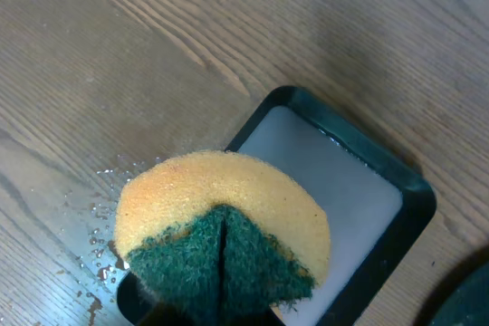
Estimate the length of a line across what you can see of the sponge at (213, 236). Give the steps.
Physical size ≈ 5.2 cm
Edges: (129, 264), (315, 203)
Apparent size = √((315 - 129)² + (264 - 203)²) = 196 px
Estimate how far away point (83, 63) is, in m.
0.34
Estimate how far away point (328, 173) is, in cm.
30.9
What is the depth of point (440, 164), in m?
0.31
